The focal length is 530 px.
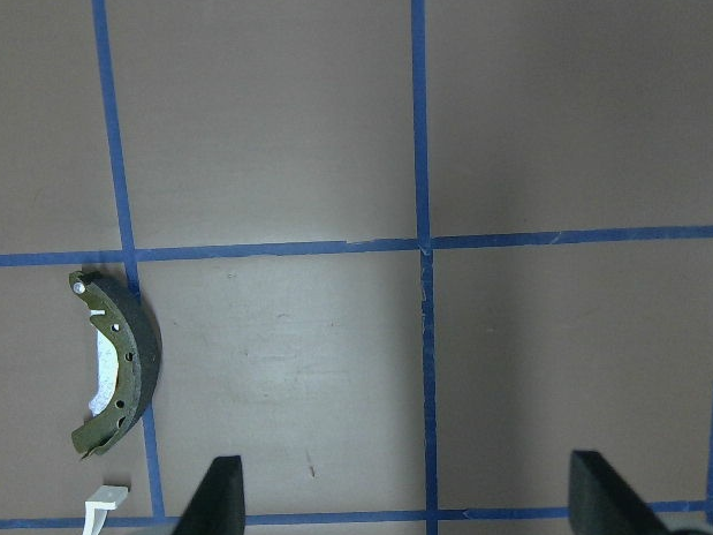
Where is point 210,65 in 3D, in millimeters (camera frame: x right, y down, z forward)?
(-111, -153, 408)

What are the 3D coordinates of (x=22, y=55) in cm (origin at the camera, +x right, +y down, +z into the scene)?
(-25.6, -16.2, 41.1)

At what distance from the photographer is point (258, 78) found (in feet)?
1.34

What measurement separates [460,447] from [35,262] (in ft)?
1.26

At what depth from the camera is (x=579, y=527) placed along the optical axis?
13.7cm

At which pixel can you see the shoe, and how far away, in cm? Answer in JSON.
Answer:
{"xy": [122, 364], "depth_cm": 42.8}

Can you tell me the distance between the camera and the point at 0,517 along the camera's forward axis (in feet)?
1.56

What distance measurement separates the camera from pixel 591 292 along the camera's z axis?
42.6cm

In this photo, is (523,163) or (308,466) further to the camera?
(308,466)

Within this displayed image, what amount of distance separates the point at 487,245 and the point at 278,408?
0.722 ft

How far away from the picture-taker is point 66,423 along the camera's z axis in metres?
0.46

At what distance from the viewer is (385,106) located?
40.9cm

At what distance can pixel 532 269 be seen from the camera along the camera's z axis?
425 millimetres

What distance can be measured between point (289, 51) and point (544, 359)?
12.41 inches

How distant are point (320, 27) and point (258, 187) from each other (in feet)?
0.42

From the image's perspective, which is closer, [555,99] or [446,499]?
[555,99]

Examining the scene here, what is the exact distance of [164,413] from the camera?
17.88 inches
